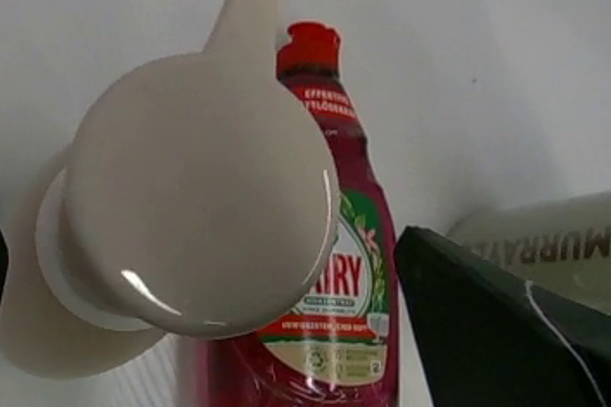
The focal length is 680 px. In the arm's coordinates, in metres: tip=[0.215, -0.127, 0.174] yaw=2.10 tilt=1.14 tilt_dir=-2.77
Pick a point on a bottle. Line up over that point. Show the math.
Bottle: pixel (302, 390)
Where the gripper would land: (205, 242)
Error right in the picture ≈ 0.081 m
Error up in the picture ≈ -0.043 m
Picture right, in the arm's axes = (cos(yaw), sin(yaw)) = (cos(2.10), sin(2.10)) = (-0.505, 0.863)
Picture up, in the arm's axes = (-sin(yaw), cos(yaw)) = (-0.863, -0.505)
Move = error right · picture right + error up · picture up = 0.081 · (-0.505, 0.863) + (-0.043) · (-0.863, -0.505) = (-0.004, 0.092) m
Target = tip + move = (0.215, -0.127) + (-0.004, 0.092) = (0.211, -0.035) m
Distance to move = √((-0.004)² + 0.092²) = 0.092 m
Lined up to begin with (within 0.02 m)? 0.092 ≥ 0.02, so no
